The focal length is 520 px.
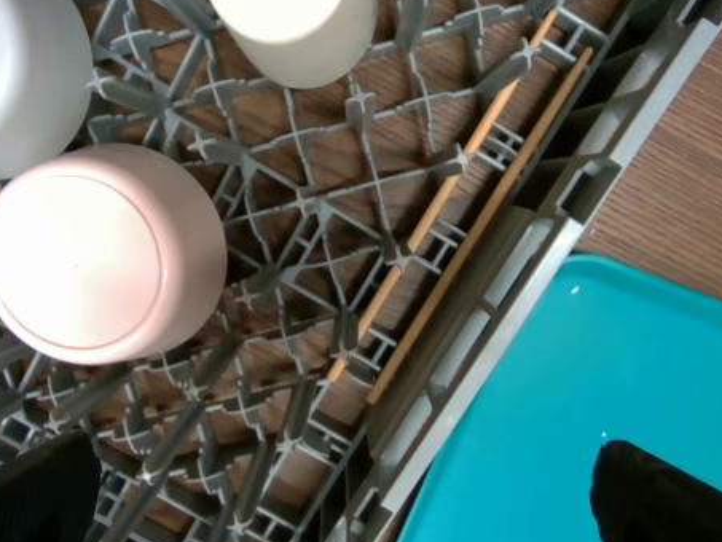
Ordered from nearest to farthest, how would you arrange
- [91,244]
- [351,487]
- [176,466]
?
[91,244]
[351,487]
[176,466]

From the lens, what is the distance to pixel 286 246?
31.7 cm

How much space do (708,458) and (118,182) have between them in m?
0.404

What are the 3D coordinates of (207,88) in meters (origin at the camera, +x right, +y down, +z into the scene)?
(-0.085, -0.102, 0.287)

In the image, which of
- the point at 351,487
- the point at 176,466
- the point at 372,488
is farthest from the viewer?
the point at 176,466

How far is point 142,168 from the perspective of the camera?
0.803 feet

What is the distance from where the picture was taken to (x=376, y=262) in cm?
32.2

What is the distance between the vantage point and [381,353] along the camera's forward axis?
32.6 centimetres

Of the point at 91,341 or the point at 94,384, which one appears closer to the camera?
the point at 91,341

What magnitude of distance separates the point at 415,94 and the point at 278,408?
214mm

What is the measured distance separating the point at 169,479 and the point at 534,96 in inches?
13.35

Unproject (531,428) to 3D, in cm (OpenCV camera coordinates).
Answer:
(11.5, 10.6, 35.0)

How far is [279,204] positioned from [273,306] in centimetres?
6.3

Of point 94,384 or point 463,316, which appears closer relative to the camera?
point 463,316

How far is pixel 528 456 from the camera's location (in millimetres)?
353

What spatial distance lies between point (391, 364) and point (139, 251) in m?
0.165

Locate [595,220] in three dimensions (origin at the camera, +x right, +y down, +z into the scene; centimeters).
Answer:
(14.8, -3.2, 33.2)

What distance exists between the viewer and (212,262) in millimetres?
270

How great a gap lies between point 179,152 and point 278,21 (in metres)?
0.135

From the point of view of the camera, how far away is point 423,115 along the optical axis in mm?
308

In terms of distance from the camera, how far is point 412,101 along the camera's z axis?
0.299 m

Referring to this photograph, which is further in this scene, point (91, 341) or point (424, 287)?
point (424, 287)

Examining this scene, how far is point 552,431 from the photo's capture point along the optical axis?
13.80 inches
